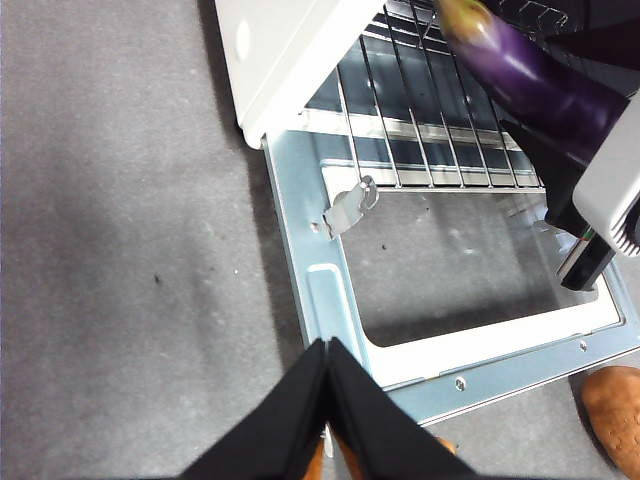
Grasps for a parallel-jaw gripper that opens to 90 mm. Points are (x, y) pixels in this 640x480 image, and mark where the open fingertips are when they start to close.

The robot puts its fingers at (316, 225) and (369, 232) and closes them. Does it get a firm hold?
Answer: Yes

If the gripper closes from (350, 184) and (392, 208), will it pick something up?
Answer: No

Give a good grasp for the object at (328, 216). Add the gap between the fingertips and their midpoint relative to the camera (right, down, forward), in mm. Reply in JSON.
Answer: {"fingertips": [[306, 196], [373, 225]], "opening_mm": 41, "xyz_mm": [7, -15, 237]}

